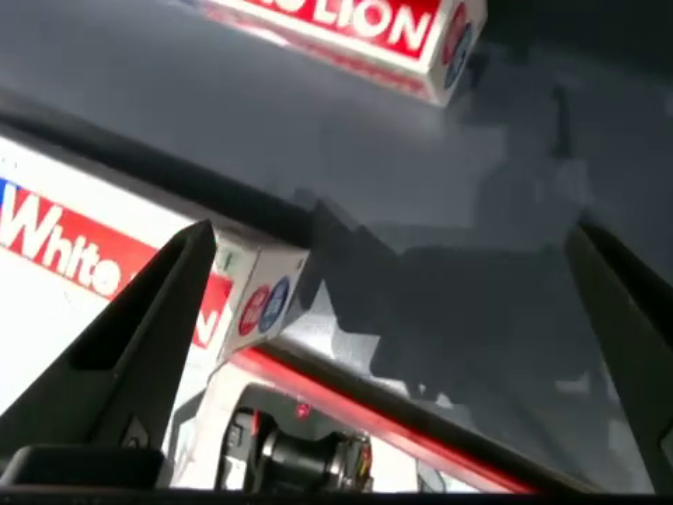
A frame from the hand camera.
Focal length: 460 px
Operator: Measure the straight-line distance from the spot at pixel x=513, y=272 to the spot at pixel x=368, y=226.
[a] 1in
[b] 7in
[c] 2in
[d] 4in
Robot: c
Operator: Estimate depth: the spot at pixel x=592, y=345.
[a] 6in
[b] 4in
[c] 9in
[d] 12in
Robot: a
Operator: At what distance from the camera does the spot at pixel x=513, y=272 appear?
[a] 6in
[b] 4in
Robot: a
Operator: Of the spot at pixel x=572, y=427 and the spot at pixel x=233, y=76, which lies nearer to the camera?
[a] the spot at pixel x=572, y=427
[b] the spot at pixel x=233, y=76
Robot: a
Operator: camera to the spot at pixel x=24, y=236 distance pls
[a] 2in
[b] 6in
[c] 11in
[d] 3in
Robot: b
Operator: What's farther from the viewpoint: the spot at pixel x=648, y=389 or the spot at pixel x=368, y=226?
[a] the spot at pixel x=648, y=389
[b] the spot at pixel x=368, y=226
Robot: b
